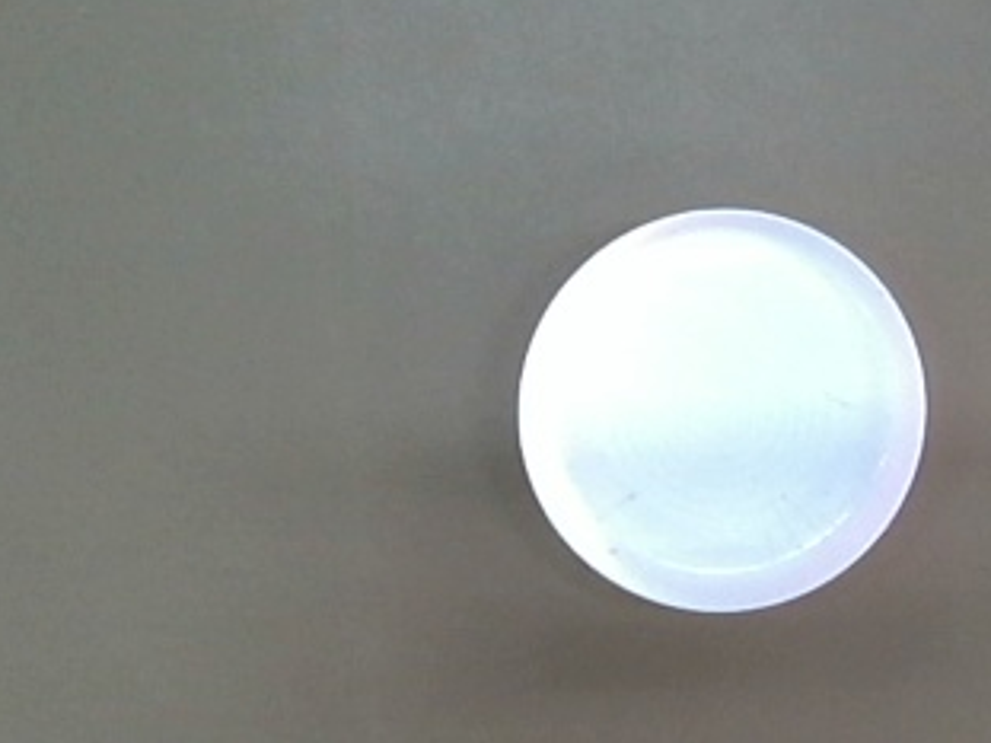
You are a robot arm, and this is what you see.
The real width of the white plate is roughly 18.4 cm.
